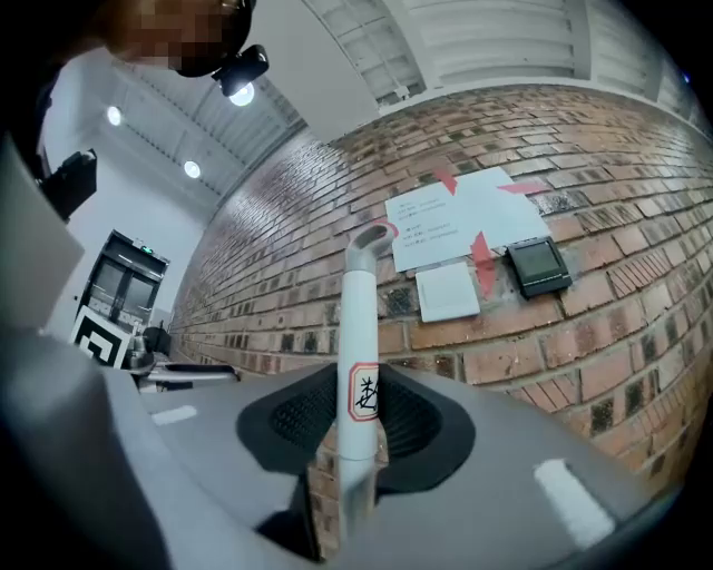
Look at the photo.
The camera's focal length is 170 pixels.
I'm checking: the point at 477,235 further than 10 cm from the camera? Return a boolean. true
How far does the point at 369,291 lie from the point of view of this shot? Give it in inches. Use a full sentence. Looking through the camera, the point at 369,291 is about 4.2 in away.
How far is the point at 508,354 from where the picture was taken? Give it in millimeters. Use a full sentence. In this image, the depth of the point at 508,354 is roughly 174 mm.
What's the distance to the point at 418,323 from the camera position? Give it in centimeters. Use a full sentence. The z-distance from the camera to the point at 418,323 is 25.6 cm.
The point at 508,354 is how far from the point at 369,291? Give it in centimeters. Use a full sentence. Between the point at 369,291 and the point at 508,354, the distance is 22.6 cm.
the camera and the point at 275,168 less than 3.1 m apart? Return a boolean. true
